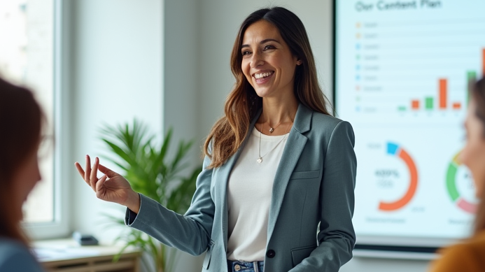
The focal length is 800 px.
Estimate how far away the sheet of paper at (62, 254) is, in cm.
427.9
